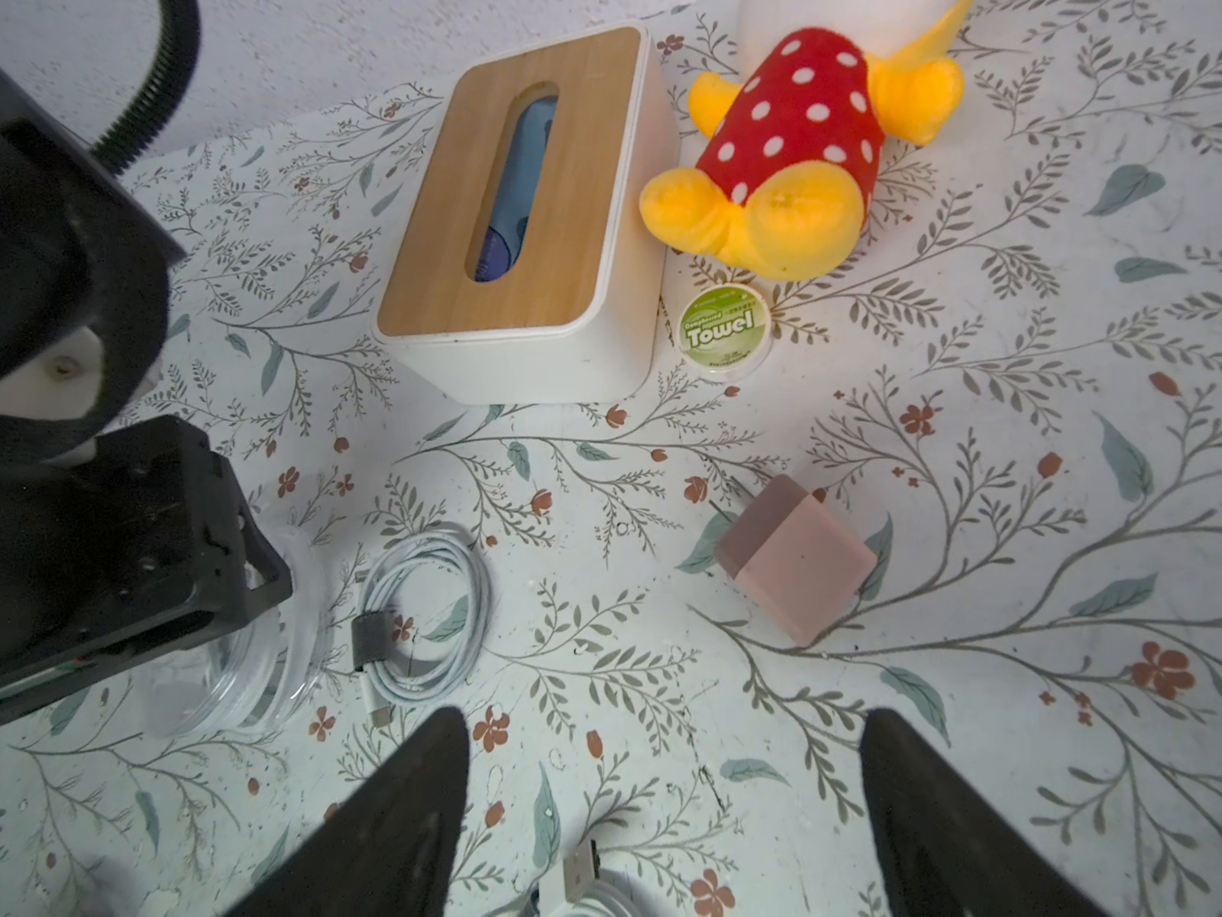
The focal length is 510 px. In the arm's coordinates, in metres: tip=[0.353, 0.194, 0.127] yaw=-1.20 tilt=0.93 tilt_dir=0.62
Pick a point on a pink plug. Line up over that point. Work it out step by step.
Pink plug: pixel (791, 555)
Going straight down, the gripper lands at: (762, 722)
Offset right in the picture ≈ 0.019 m
Offset up in the picture ≈ 0.052 m
Picture right, in the arm's axes = (cos(yaw), sin(yaw)) = (cos(-1.20), sin(-1.20)) = (0.362, -0.932)
Picture up, in the arm's axes = (-sin(yaw), cos(yaw)) = (0.932, 0.362)
Move = offset right * picture right + offset up * picture up = 0.019 * (0.362, -0.932) + 0.052 * (0.932, 0.362) = (0.055, 0.001) m
Goal = tip + move = (0.353, 0.194) + (0.055, 0.001) = (0.408, 0.195) m
Length of the move = sqrt(0.055^2 + 0.001^2) = 0.055 m
Already lined up (within 0.02 m)? 0.055 >= 0.02, so no
